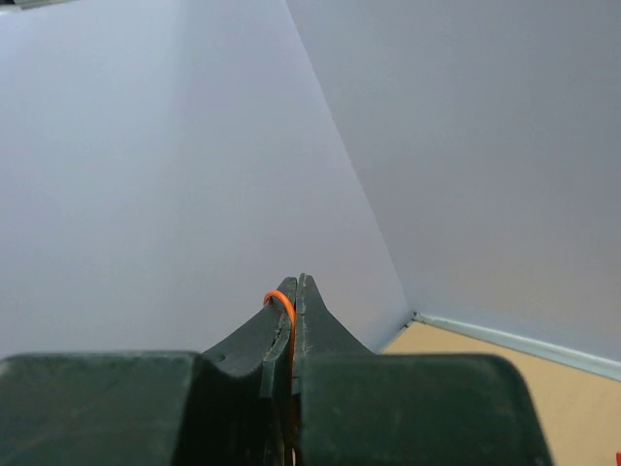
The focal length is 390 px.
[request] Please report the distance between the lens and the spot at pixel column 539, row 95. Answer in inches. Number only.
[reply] 21.5
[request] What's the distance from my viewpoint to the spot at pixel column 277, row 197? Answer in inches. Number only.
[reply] 32.2
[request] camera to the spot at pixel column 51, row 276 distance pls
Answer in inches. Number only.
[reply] 24.1
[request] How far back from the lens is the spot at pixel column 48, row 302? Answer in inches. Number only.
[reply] 24.1
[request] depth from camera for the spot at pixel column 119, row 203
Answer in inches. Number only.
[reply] 25.8
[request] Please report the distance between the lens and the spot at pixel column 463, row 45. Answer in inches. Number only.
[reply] 23.2
